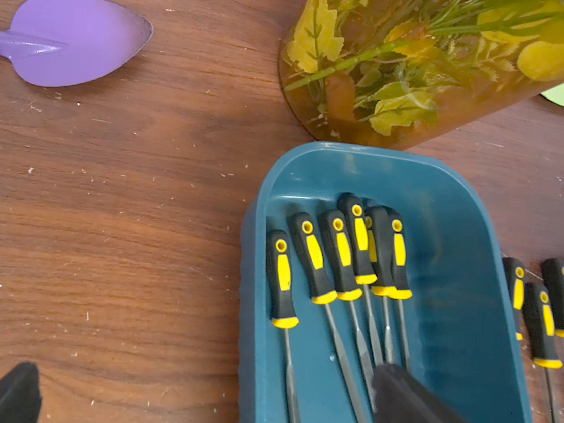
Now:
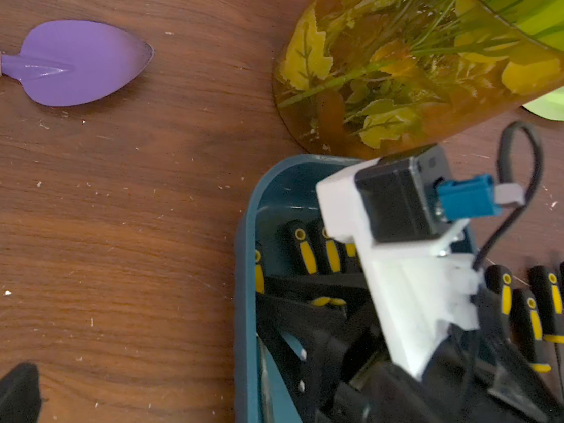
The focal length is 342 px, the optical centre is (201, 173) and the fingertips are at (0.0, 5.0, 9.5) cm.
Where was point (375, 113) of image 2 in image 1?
[388, 98]
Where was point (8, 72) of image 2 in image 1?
out of view
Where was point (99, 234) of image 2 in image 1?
[95, 223]
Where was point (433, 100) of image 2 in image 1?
[450, 84]
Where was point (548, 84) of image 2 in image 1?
out of view
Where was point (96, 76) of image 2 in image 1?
[91, 55]
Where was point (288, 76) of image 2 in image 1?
[296, 57]
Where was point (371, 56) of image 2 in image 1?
[385, 36]
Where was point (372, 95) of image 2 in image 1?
[384, 78]
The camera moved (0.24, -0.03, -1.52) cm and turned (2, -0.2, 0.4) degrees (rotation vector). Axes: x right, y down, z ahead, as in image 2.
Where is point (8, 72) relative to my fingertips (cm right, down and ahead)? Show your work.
In image 1: out of view, so can't triangulate
Depth by eye ≈ 26.4 cm
Right of the camera ≈ -14.9 cm
Down from the camera ≈ -7.3 cm
From the fingertips = (right, down, depth) - fingertips = (-14.9, -7.3, 26.4) - (0.0, 5.0, 9.5) = (-14.9, -12.3, 16.9) cm
If I closed now, would that point be between the fingertips? no
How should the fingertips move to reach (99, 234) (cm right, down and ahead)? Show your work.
In image 1: (95, 223)
Lens distortion: small
With the camera's turn undone = (95, 223) rotated by (-2, 0.2, -0.4) degrees = (96, 236)
Parallax in x = 96 - 99 = -3 px, too small to triangulate
Depth by eye ≈ 24.9 cm
Right of the camera ≈ -7.4 cm
Down from the camera ≈ 4.1 cm
From the fingertips = (right, down, depth) - fingertips = (-7.4, 4.1, 24.9) - (0.0, 5.0, 9.5) = (-7.4, -0.9, 15.4) cm
If I closed now, would that point be between the fingertips? no
